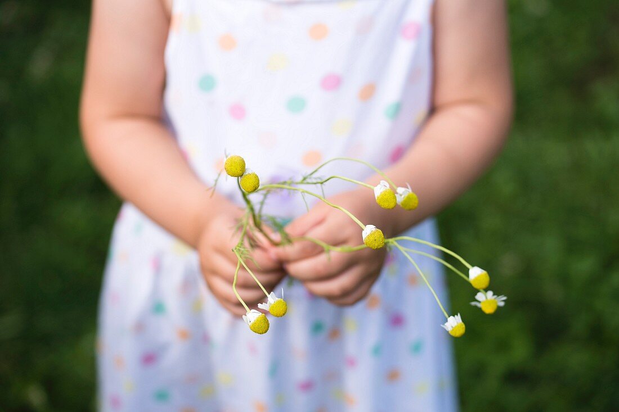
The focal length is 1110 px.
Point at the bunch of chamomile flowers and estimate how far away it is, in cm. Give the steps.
Position in the image: (366, 234)
Edges: (245, 214), (505, 298)
Apparent size = √((505 - 245)² + (298 - 214)²) = 273 px
Real size ≈ 16.0 cm
Depth = focal length · real size / apparent size = 1110 · 16.0 / 273 = 65.1 cm
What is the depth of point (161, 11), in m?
0.850
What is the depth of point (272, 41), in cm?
85.0
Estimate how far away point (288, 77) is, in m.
0.864
